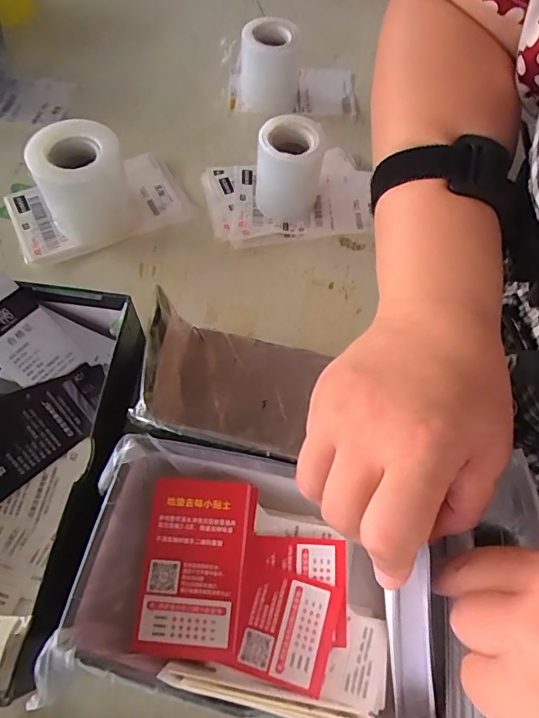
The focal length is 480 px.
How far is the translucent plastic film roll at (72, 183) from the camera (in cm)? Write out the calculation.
Endpoints: (65, 119), (95, 245)
Physical size ≈ 10.2 cm
Size in pixels = √((95 − 65)² + (245 − 119)²) = 130 px
Distance = focal length × physical size ÷ size in pixels = 480 × 10.2 ÷ 130 = 37.7 cm
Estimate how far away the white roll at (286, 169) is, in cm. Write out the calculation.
Endpoints: (293, 113), (286, 223)
Physical size ≈ 9.1 cm
Size in pixels = √((293 − 286)² + (223 − 113)²) = 110 px
Distance = focal length × physical size ÷ size in pixels = 480 × 9.1 ÷ 110 = 39.7 cm
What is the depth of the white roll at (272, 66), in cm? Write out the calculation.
Endpoints: (273, 17), (269, 117)
Physical size ≈ 9.9 cm
Size in pixels = √((273 − 269)² + (117 − 17)²) = 100 px
Distance = focal length × physical size ÷ size in pixels = 480 × 9.9 ÷ 100 = 47.5 cm
